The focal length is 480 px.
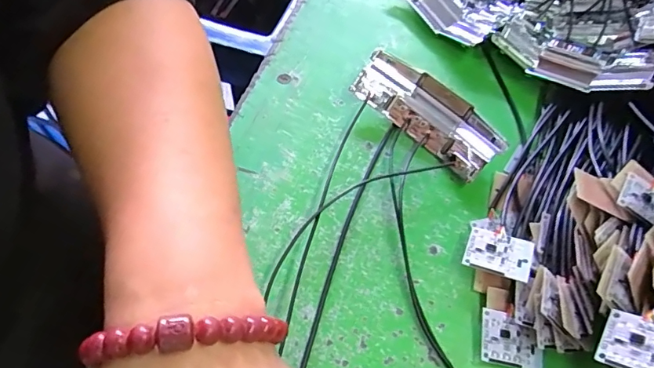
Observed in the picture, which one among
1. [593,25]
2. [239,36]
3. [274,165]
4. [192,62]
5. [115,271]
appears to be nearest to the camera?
[115,271]

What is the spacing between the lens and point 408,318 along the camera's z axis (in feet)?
0.795

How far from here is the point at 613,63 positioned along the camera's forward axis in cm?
30.5

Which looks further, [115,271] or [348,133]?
[348,133]

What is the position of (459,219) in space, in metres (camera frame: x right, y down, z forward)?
(0.075, 0.020, 0.274)

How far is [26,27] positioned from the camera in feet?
0.663

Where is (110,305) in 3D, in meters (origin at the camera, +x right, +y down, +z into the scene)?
(-0.068, 0.038, 0.151)

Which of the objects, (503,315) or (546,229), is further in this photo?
(546,229)

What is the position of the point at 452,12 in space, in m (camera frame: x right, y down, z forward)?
(0.093, -0.127, 0.356)

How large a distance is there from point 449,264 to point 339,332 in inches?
2.78

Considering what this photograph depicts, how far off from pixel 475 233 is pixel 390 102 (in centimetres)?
9.9

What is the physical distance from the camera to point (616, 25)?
0.328 m

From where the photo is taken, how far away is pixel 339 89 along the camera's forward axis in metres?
0.325

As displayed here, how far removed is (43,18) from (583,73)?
0.309 m

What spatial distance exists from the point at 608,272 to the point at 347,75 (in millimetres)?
200

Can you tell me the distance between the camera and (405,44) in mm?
361

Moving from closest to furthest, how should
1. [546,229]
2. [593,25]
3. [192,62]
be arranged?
[192,62] → [546,229] → [593,25]

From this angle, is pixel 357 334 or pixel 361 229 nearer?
pixel 357 334

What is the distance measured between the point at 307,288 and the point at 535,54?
0.225m

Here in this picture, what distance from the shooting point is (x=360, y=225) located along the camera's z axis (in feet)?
0.887

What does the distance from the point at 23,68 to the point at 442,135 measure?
0.222 metres

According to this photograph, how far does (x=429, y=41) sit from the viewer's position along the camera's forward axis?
0.360 metres

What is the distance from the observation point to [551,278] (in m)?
0.232
